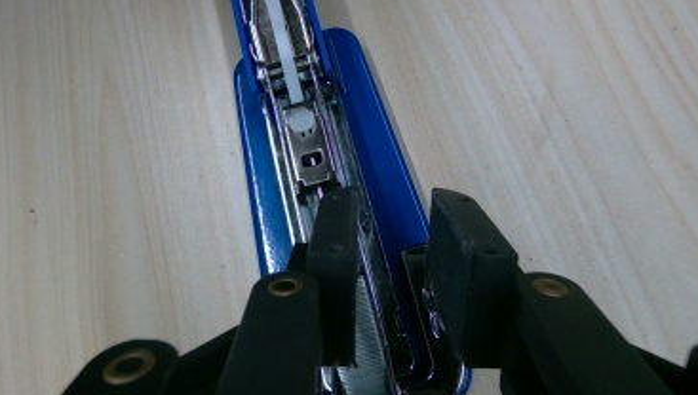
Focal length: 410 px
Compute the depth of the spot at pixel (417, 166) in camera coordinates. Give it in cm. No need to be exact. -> 15 centimetres.
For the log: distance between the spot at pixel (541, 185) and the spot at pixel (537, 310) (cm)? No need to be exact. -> About 9 centimetres, straight-line.
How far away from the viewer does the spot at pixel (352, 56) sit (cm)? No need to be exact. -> Maybe 15 centimetres.
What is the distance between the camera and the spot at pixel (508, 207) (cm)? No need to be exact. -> I'd estimate 14 centimetres.
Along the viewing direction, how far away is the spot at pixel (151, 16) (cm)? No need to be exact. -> The spot at pixel (151, 16) sits about 18 centimetres away.
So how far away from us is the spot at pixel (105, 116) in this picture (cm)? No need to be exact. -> It's about 17 centimetres away.
